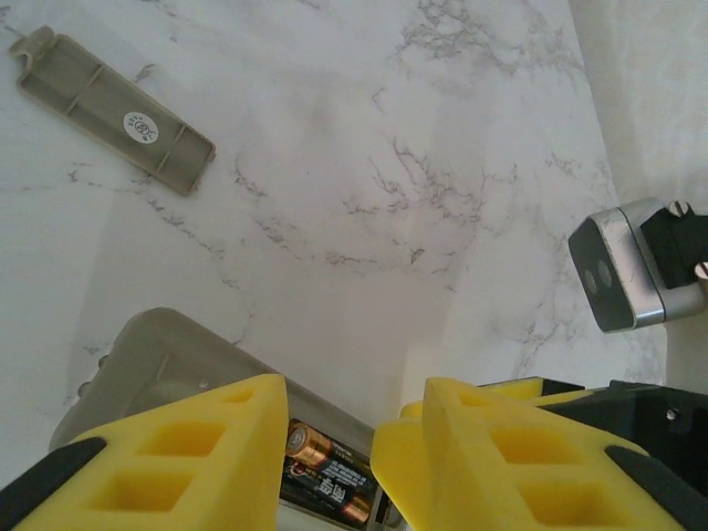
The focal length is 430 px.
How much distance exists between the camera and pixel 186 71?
6.25 inches

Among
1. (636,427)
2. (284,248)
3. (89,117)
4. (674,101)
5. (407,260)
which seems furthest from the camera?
(674,101)

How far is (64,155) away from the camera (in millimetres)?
127

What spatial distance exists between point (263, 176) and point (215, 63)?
47mm

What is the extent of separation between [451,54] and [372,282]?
189mm

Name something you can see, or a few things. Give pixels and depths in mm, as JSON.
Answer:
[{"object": "battery cover", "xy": [111, 108], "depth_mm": 136}]

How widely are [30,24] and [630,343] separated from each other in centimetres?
53.7

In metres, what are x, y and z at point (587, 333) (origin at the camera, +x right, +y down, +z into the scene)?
(0.208, 0.062, 0.381)

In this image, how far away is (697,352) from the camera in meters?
0.143

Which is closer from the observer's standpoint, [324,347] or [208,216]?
[208,216]

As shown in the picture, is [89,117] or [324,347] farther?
[324,347]

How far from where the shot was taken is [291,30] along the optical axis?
19.9cm

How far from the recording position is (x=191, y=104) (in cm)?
15.8

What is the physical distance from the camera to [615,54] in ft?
1.793

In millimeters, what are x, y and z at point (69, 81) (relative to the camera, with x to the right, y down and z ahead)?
(-86, -55, 130)

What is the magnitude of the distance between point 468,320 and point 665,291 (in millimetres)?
128

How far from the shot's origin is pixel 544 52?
43.5cm

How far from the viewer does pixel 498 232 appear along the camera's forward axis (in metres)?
0.300
